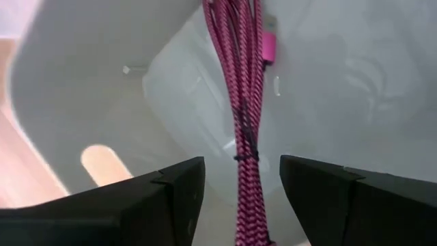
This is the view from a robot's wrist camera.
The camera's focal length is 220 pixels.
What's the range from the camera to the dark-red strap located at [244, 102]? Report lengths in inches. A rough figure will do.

Around 4 inches.

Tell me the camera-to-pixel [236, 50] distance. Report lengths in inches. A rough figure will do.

4 inches.

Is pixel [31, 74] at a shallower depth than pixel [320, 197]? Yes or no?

No.

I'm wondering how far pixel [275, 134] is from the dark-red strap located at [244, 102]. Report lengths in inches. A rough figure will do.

About 2 inches.

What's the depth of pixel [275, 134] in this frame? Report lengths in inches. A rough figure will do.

6 inches, roughly.

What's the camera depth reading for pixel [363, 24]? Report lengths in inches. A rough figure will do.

Looks like 5 inches.

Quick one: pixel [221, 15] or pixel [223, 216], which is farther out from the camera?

Farther: pixel [223, 216]

